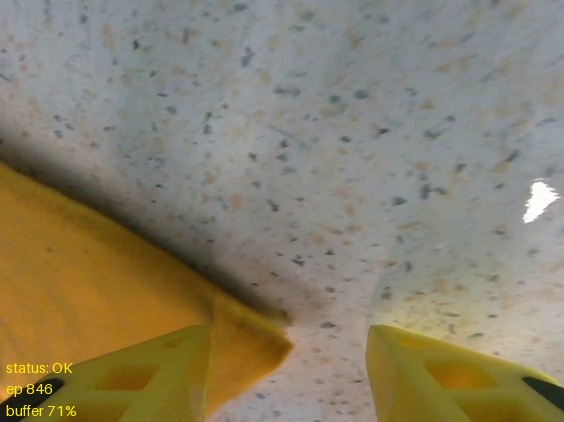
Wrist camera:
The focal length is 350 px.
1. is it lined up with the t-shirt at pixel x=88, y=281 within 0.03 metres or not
nope
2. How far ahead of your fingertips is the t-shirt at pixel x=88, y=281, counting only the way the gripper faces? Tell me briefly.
Looks like 0.028 metres.
